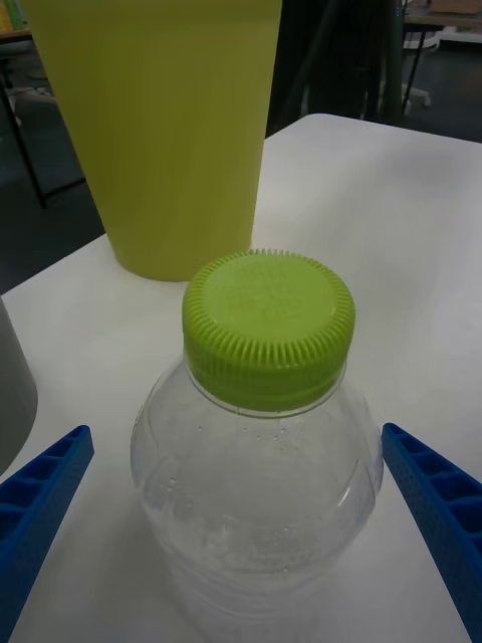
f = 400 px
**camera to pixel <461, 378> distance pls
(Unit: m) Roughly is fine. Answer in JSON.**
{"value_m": 0.31}

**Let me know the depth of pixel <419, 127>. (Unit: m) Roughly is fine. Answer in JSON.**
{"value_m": 2.98}

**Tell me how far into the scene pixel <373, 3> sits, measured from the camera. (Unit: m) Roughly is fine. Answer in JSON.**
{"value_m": 1.08}

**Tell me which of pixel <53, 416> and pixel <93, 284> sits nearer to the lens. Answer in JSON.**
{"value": "pixel <53, 416>"}

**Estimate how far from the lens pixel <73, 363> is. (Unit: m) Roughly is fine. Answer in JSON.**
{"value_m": 0.32}

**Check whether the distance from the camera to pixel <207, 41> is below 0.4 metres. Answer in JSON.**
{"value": true}

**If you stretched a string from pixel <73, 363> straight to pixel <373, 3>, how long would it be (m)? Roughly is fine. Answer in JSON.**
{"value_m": 1.30}

